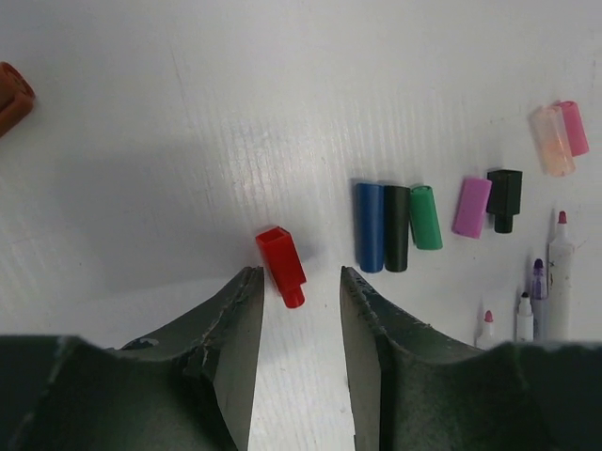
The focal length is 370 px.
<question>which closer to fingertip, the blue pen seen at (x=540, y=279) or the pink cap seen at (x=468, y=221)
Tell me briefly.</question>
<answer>Closest is the pink cap.</answer>
